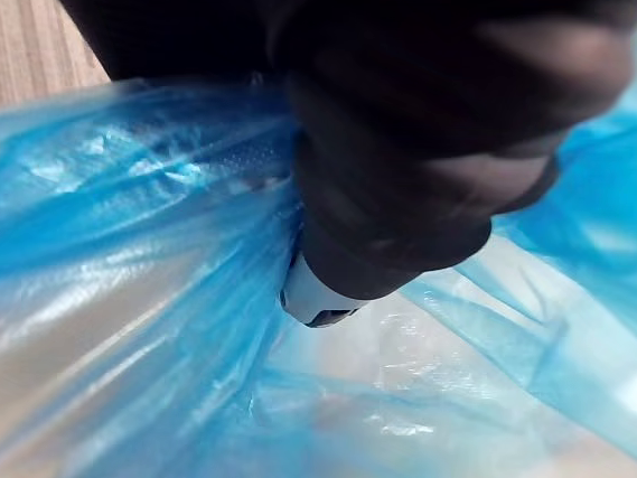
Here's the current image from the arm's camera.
**Question:** Roughly how far is the point at column 361, row 168 from the point at column 420, row 211 in the actual scene, in millimeters? Reply in plain English.
**Answer:** About 21 mm, straight-line.

**Question:** Roughly how far is the point at column 355, row 212 from the point at column 458, row 84 in the actual scene, in millimeters? Reply in plain English.
**Answer:** About 44 mm, straight-line.

**Question:** Roughly how far is the point at column 274, row 11 from the point at column 512, row 116 in the actual scene, in millimeters? Reply in plain English.
**Answer:** About 50 mm, straight-line.

**Question:** The point at column 355, row 212 and the point at column 458, row 84: which of them is farther from the lens? Reply in plain English.
**Answer:** It's the point at column 355, row 212.

**Question:** The point at column 361, row 168 — depth, in millimeters? Reply in plain English.
**Answer:** Maybe 89 mm.

**Question:** Can you tell how far the point at column 420, row 211 is from the camera, in millimeters? Reply in plain English.
**Answer:** Around 94 mm.

**Question:** i need the depth for the point at column 512, row 116
In millimeters, please. Reply in plain English.
**Answer:** 66 mm, roughly.

